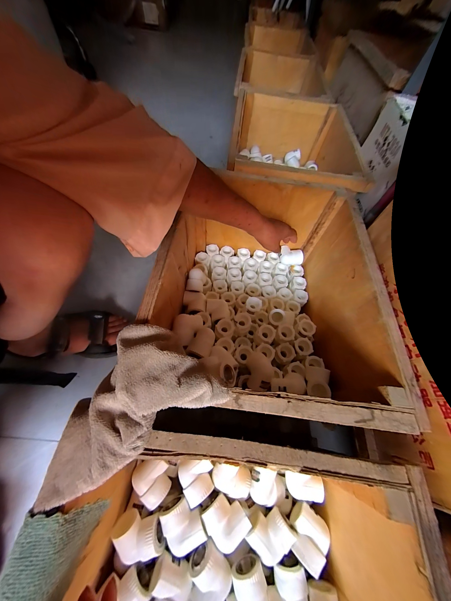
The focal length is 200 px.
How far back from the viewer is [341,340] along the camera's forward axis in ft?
1.198

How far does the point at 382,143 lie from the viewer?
0.419 meters

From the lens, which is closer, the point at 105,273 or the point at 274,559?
the point at 274,559

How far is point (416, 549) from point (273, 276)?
48.3 cm

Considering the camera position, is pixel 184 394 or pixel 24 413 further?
pixel 24 413

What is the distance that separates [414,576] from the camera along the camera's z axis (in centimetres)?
17.7

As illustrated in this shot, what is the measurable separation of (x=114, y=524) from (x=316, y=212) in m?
0.642

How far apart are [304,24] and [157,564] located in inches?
80.73

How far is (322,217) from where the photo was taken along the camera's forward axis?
46.1 cm

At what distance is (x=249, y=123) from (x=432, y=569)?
0.953 meters

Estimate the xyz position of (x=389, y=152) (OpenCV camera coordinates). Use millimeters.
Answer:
(320, -289, 398)

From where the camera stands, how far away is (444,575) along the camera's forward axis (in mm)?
168

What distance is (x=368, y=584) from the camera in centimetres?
22.4

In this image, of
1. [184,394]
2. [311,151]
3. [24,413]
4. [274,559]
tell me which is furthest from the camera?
[311,151]

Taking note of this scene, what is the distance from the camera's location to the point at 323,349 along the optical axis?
1.403ft

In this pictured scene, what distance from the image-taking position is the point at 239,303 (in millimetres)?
501

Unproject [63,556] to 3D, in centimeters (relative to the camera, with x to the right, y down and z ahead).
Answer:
(-12.6, 19.9, 15.8)

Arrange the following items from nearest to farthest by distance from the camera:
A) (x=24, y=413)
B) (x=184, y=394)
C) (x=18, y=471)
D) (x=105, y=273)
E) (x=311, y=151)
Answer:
(x=184, y=394) < (x=18, y=471) < (x=24, y=413) < (x=105, y=273) < (x=311, y=151)

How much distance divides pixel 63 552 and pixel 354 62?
1136 millimetres

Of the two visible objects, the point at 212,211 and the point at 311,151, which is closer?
the point at 212,211

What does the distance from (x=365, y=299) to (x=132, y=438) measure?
357 millimetres

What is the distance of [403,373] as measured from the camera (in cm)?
24.4

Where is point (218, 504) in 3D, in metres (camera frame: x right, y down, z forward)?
(-0.010, 0.288, 0.288)
